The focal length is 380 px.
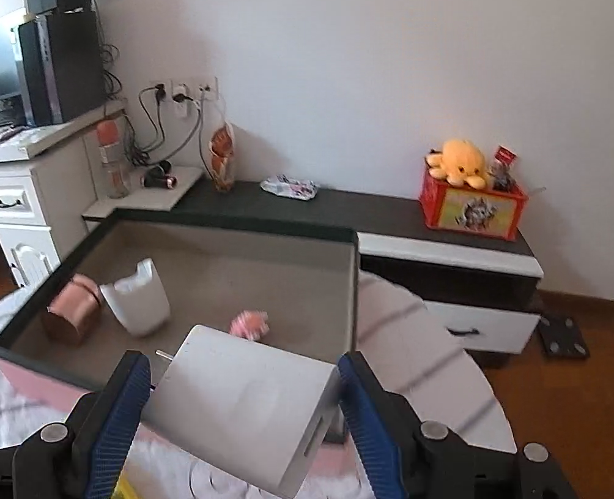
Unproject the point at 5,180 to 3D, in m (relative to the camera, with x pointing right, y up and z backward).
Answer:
(-0.865, 0.218, -0.831)

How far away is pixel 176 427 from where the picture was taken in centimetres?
9.1

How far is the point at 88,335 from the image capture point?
0.303 m

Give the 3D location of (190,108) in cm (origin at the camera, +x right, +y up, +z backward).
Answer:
(-39.8, 50.5, -123.0)

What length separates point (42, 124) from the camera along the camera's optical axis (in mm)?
948

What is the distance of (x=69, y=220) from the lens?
3.319 feet

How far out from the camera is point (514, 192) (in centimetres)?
110.3

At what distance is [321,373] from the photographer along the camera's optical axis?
9.7 centimetres

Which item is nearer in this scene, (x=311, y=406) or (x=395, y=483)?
(x=395, y=483)

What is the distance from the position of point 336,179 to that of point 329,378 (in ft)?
4.204

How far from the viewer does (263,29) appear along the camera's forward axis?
1.074m

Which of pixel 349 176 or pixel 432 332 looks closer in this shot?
pixel 432 332

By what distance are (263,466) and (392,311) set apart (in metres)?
0.301

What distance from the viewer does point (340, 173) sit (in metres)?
1.328

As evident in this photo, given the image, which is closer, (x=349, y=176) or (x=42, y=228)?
(x=42, y=228)

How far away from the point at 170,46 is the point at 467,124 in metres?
1.052

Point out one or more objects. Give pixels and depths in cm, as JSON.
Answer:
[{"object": "storage box", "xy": [187, 384], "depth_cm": 9.9}, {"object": "white power adapter", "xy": [248, 411], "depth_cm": 9.2}, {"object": "copper-coloured cup", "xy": [72, 313], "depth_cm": 27.8}, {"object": "white cut-off container", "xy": [136, 305], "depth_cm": 29.8}, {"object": "small pink toy", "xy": [249, 324], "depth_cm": 31.2}]

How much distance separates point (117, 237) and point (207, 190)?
2.989 ft
